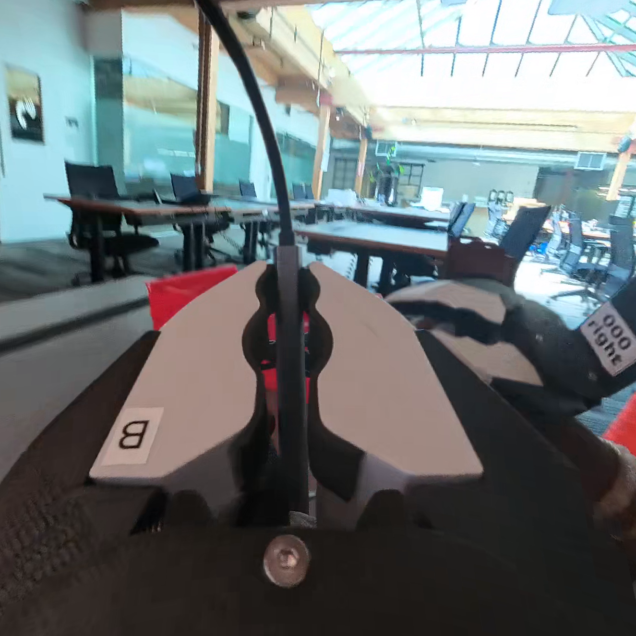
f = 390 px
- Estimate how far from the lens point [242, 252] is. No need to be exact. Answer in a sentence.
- Its depth is about 15 feet.
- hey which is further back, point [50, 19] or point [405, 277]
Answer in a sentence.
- I'd go with point [50, 19].
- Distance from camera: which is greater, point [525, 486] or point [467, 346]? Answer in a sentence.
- That's point [467, 346].
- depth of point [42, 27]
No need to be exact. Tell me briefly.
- Somewhere near 14 feet.
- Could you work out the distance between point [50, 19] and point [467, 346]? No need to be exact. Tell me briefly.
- Close to 21 feet.
